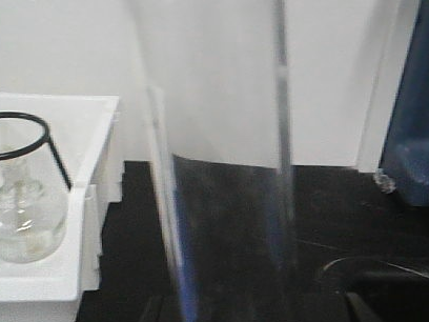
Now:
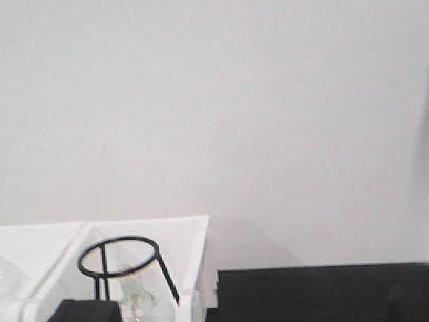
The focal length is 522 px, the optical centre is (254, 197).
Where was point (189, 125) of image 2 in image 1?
out of view
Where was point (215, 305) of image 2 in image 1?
[118, 199]
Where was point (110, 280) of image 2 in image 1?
out of view
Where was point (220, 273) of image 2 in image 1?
[127, 163]
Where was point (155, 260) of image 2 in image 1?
[45, 144]
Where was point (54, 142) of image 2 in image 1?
out of view
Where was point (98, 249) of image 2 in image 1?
out of view
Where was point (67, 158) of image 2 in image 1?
out of view
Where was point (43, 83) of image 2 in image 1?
out of view
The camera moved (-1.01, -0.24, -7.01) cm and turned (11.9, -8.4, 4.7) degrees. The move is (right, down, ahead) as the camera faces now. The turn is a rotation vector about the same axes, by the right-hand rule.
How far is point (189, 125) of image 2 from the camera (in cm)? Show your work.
Match in image 1: out of view, so can't triangulate
Depth by eye ≈ 66.0 cm
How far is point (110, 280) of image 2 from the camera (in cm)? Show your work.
Match in image 1: out of view, so can't triangulate
Depth by eye ≈ 52.0 cm
